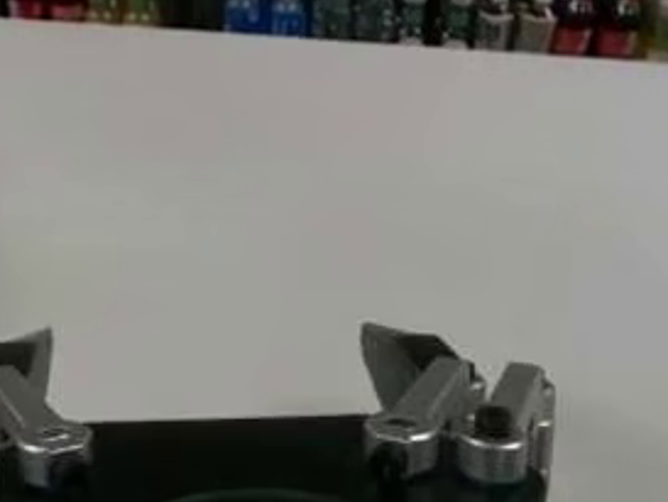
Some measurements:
Q1. Which is nearer to the camera, would you say: point (299,86) or point (529,285)?
A1. point (529,285)

Q2. what is distance of point (228,135) to the camera
I need it in millimeters.
A2. 501

Q3. Depth order question: does point (365,106) come after point (502,20) going away from the camera?
A3. No

Q4. Compare point (351,299) with point (231,52): which one is closer to the camera?
A4. point (351,299)

Q5. distance point (351,299) and point (228,135)
I need it in millimeters.
A5. 164

Q6. how far is point (502,20) from point (299,86) in real life
I need it in millimeters.
A6. 973

